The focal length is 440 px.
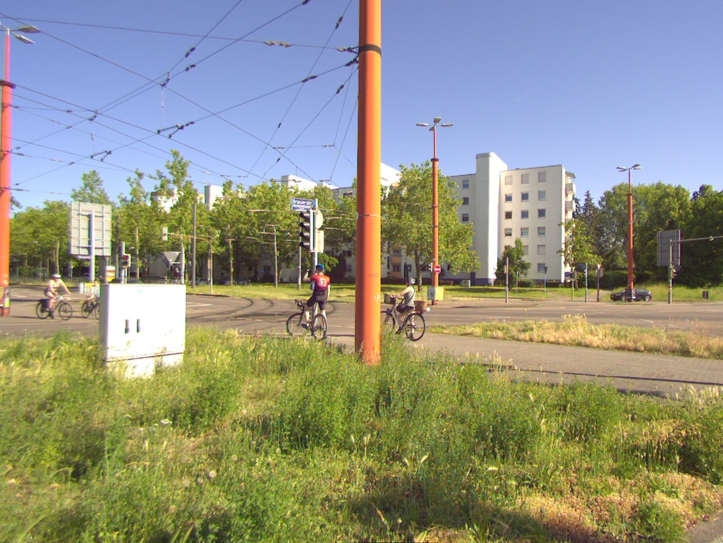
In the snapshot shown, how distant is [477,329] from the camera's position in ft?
42.0

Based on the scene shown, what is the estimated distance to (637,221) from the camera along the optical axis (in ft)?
243

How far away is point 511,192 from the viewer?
234ft

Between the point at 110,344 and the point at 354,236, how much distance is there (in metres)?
3.97

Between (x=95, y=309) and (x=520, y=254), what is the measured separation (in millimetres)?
70135

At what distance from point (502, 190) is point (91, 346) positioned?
238ft

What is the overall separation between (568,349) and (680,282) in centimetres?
5799

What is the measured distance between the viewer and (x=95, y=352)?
6.59 meters

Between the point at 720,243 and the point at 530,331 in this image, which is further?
the point at 720,243

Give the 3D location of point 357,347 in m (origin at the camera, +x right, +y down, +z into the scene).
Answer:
(-0.05, 1.24, 7.58)

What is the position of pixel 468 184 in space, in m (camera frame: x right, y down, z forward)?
(18.41, -14.26, 75.33)

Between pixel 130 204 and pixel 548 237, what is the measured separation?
5745 centimetres

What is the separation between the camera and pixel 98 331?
6.90 m

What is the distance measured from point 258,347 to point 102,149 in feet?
34.3

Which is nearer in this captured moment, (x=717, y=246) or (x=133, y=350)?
(x=133, y=350)

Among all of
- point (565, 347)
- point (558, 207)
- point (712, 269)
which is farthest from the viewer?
point (558, 207)

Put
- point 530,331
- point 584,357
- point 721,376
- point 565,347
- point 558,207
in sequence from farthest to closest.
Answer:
1. point 558,207
2. point 530,331
3. point 565,347
4. point 584,357
5. point 721,376

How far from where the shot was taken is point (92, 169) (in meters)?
58.2

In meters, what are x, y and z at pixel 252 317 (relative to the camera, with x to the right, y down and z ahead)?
(-4.53, 1.85, 19.06)

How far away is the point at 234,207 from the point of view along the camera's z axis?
199 feet

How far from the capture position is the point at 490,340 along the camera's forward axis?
1104cm

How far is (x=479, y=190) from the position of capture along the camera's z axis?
70.0 m

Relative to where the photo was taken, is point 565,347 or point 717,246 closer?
point 565,347
